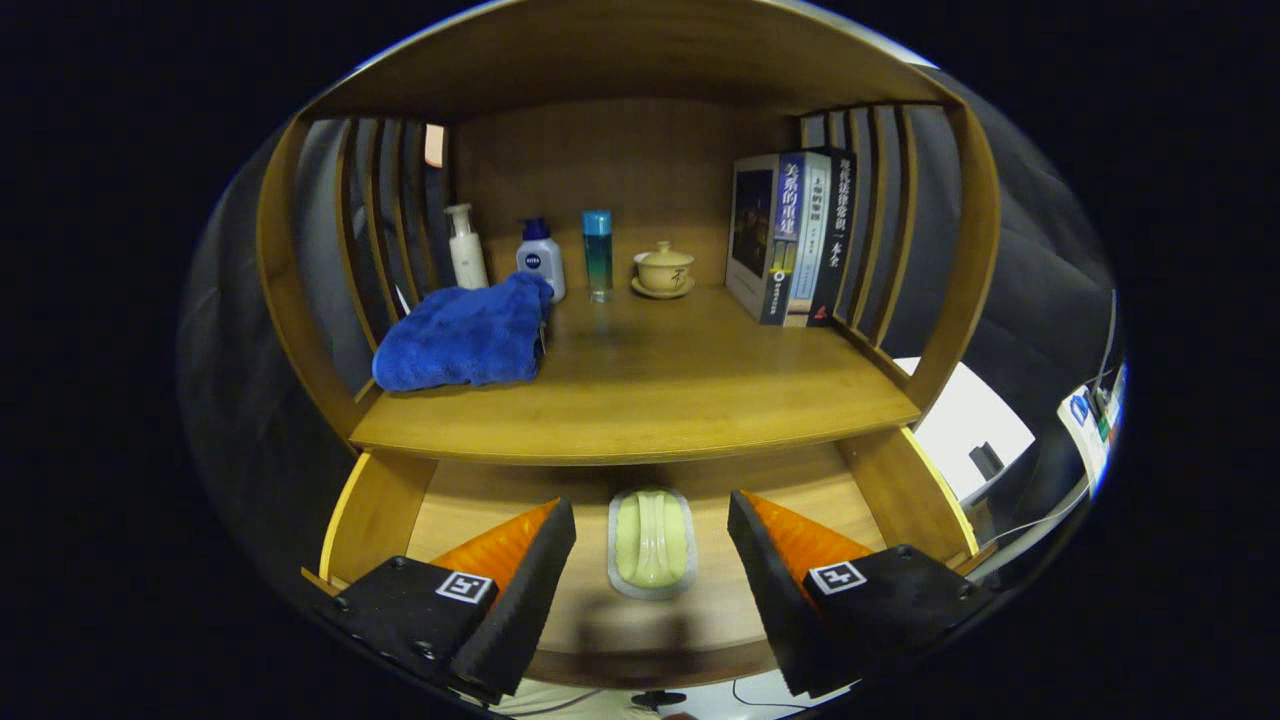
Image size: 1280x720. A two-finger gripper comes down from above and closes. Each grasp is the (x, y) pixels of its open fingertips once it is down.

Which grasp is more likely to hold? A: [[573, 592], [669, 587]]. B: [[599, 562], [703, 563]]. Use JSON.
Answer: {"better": "B", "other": "finger_hits_object"}

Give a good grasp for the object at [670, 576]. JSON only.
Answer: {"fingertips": [[602, 561], [704, 550]]}

